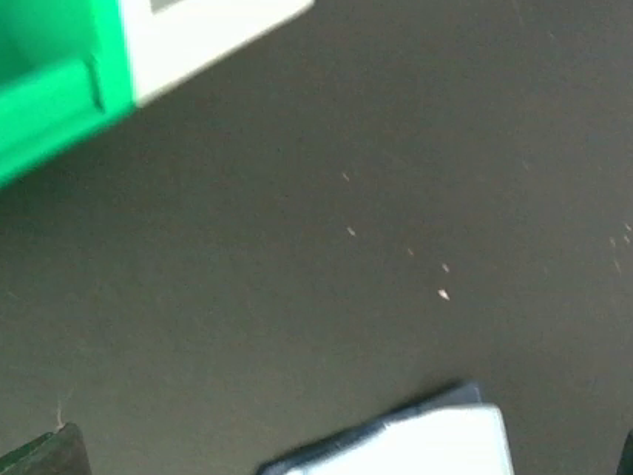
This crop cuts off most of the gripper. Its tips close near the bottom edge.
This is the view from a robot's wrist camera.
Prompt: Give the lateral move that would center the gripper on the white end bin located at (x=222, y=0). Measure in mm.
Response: 59 millimetres to the left

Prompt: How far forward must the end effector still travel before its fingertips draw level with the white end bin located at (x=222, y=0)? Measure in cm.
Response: 20.1 centimetres

